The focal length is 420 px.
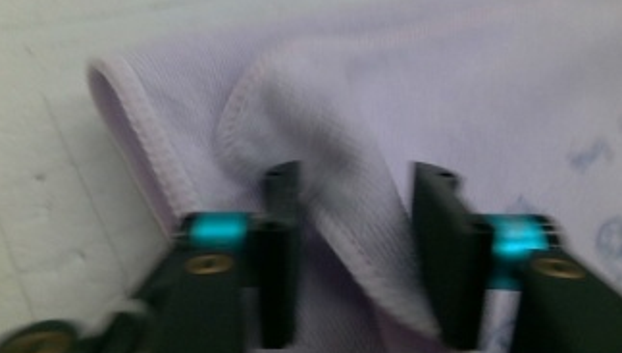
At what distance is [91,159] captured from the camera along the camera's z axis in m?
0.116

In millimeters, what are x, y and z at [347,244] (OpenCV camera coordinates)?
(8, 15, 92)

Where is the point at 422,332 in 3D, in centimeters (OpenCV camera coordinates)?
(2.3, 3.2, 8.5)

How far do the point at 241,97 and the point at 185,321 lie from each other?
6.3 cm

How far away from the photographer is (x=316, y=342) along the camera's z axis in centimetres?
9.0

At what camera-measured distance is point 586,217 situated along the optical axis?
0.149 m

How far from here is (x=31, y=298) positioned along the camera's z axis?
0.310ft

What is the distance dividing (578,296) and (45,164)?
124mm

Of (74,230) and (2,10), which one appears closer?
(74,230)

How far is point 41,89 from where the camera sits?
12.4cm

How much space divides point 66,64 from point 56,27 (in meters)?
0.017

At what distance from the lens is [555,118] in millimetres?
178

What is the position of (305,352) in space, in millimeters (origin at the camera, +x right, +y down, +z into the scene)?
(-1, 37, 89)

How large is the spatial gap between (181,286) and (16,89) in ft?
0.324

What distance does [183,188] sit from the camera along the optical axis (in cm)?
9.0

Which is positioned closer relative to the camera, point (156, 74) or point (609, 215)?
point (156, 74)

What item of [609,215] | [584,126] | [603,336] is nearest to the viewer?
[603,336]

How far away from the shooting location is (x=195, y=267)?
67mm

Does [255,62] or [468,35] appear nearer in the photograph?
[255,62]

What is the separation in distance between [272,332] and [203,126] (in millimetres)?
51

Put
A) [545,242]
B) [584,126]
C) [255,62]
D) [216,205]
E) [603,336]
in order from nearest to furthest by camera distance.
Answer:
[603,336]
[545,242]
[216,205]
[255,62]
[584,126]

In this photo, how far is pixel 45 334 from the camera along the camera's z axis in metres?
0.054

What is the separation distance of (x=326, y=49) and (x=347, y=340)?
87 mm
